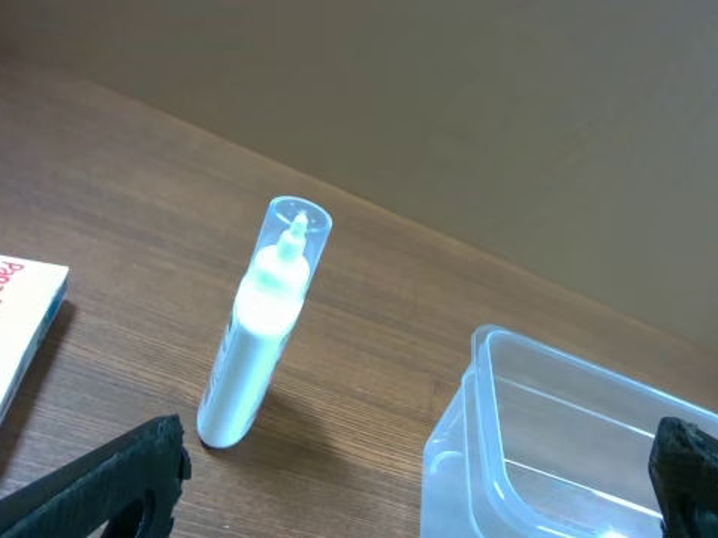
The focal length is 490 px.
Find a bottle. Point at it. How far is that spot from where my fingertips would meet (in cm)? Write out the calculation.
Where the fingertips would meet: pixel (417, 442), depth: about 9.5 cm
Bottle: pixel (295, 230), depth: about 22.2 cm
Ahead = object depth - fingertip depth = 22.2 - 9.5 = 12.7 cm
Right of the fingertips: about -5.7 cm
Down from the fingertips: about -5.2 cm
Straight-line distance = sqrt(ahead^2 + right^2 + down^2) = sqrt(12.7^2 + (-5.7)^2 + (-5.2)^2) = 14.9 cm
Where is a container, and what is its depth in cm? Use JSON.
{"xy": [542, 440], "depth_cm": 31.3}
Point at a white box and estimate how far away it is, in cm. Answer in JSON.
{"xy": [3, 290], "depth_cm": 24.9}
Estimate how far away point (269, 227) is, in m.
0.226
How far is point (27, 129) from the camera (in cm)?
41.9
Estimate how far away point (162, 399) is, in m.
0.268
